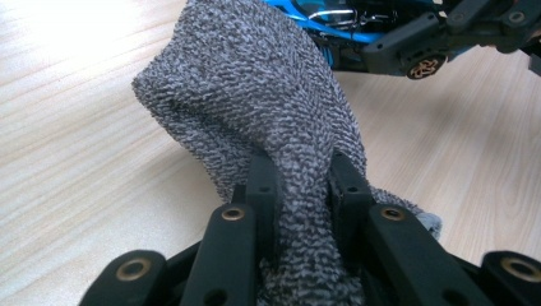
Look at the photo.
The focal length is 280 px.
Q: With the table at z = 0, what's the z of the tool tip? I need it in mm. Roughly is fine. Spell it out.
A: fifty-eight millimetres
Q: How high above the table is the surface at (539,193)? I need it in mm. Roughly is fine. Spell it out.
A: zero millimetres
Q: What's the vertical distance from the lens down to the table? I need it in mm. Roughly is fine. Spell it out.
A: one hundred fifty-two millimetres
